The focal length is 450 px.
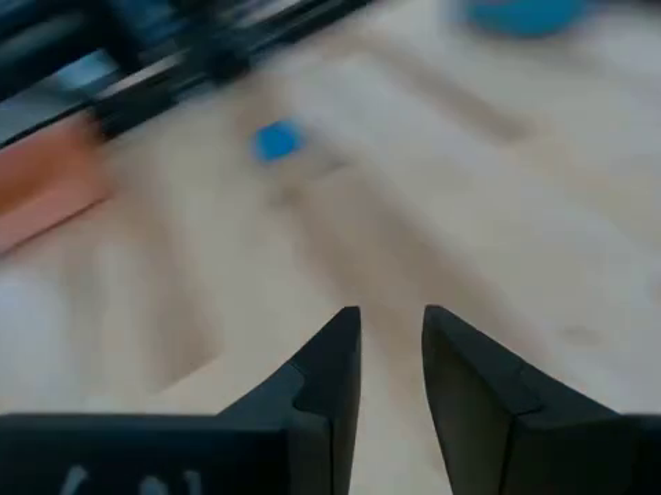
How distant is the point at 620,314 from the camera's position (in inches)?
9.42

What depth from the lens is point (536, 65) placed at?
0.416m

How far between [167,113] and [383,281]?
17.18 inches

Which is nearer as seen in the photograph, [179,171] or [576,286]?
[576,286]

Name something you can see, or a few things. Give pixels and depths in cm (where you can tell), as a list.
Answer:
- cube [273,142]: 46.8 cm
- orange bin [21,200]

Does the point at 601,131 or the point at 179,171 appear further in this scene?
the point at 179,171

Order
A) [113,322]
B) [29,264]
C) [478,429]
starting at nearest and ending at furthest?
[478,429], [113,322], [29,264]

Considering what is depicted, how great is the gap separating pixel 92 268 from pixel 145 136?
22.0 cm

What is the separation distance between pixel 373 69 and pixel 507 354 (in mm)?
484

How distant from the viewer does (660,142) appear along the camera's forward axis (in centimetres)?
30.9

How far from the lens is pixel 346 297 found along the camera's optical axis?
1.011ft

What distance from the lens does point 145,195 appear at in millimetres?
481

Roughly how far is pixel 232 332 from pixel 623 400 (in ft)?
0.788

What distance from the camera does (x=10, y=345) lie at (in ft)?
1.275

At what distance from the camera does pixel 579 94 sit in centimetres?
37.0

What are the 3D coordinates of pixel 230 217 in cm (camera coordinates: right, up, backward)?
(-9.0, 2.7, -40.9)

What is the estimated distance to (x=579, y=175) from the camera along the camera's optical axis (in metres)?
0.314

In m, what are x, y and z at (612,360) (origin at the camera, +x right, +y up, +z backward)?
(0.147, -0.059, -0.225)
